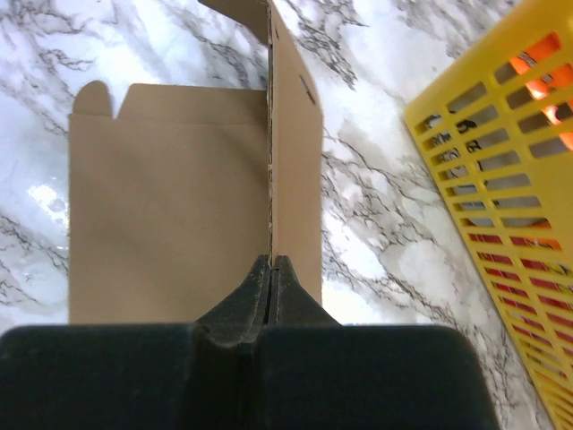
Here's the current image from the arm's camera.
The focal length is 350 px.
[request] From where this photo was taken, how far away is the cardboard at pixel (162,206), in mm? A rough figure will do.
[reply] 265 mm
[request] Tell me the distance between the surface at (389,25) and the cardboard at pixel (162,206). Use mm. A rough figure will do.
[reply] 248 mm
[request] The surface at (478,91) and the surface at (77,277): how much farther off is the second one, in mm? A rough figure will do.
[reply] 49 mm
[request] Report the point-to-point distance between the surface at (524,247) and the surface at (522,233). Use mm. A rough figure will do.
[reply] 14 mm
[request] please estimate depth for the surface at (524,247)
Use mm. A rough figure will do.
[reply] 235 mm
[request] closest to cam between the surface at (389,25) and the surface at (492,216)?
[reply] the surface at (492,216)
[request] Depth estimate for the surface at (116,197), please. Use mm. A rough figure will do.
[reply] 259 mm
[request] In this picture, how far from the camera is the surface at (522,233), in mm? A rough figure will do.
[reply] 227 mm
